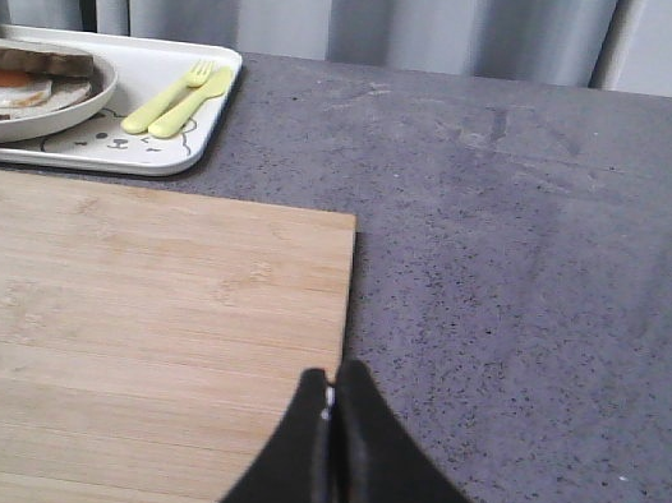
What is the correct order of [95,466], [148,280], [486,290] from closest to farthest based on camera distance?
[95,466], [148,280], [486,290]

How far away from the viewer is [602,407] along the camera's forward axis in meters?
0.33

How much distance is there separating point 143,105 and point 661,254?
427 mm

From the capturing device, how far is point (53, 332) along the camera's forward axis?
31.7 centimetres

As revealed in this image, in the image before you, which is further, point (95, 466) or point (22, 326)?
point (22, 326)

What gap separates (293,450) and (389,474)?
14mm

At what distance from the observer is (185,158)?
469 mm

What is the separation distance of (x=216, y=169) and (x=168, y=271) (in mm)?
152

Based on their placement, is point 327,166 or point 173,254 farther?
point 327,166

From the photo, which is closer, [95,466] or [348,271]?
[95,466]

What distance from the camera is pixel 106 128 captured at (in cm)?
52.3

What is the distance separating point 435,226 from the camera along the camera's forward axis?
453 mm

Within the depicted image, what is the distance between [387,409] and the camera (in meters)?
0.10

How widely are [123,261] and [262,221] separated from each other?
0.299 ft

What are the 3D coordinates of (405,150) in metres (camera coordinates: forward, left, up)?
(0.548, -0.061, 0.089)

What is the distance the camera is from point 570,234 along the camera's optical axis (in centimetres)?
46.1

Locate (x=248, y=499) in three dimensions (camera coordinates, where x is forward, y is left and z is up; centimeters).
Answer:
(7.3, 1.0, -2.8)

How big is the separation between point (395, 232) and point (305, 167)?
0.11 meters

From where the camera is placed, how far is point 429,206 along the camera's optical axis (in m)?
0.47

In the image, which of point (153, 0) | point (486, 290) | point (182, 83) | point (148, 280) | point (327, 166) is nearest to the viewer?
point (148, 280)

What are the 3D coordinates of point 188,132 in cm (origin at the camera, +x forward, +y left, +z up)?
(52.9, 12.5, 10.1)

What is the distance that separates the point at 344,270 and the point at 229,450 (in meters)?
0.14

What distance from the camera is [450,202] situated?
0.48m
